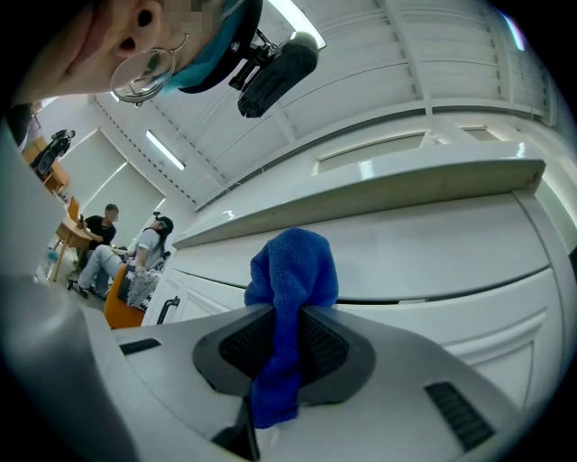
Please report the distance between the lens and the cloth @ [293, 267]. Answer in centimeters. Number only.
10.4
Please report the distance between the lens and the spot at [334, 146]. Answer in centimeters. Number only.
157.5
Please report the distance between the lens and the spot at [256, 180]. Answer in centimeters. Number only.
222.7
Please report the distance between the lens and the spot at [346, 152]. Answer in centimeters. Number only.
147.1
